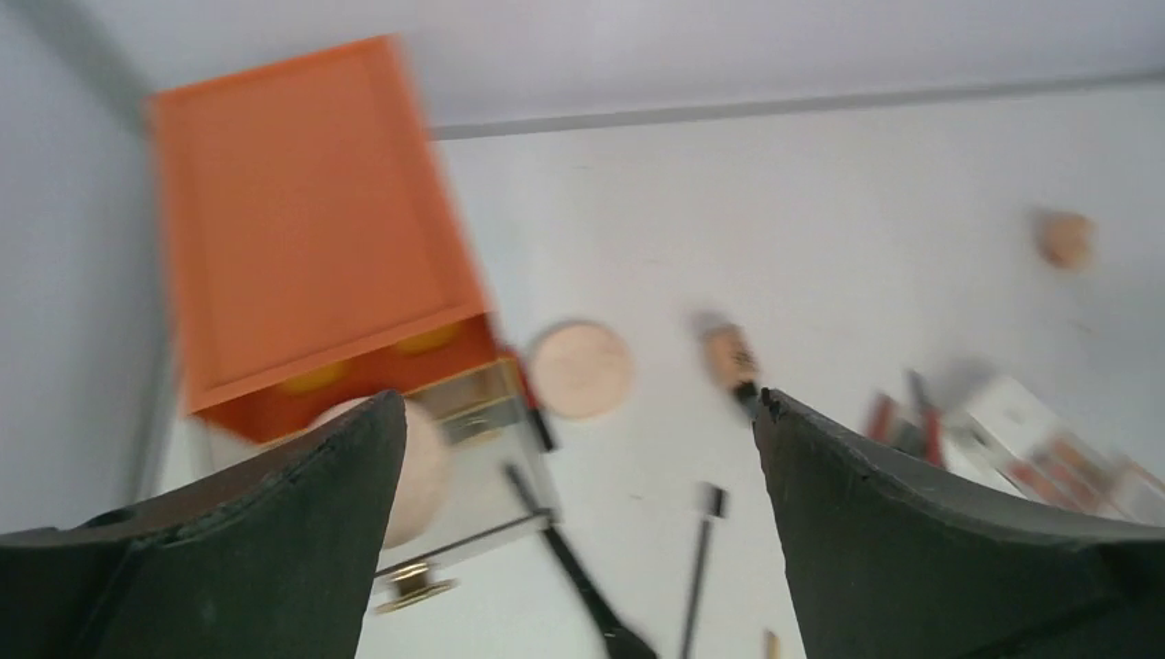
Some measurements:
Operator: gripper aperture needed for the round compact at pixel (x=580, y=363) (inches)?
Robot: 3.6 inches
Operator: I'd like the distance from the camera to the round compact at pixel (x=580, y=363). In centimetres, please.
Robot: 52.3 centimetres
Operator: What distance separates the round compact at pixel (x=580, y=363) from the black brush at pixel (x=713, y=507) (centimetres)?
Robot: 16.4 centimetres
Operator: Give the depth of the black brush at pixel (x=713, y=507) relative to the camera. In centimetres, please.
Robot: 48.2 centimetres
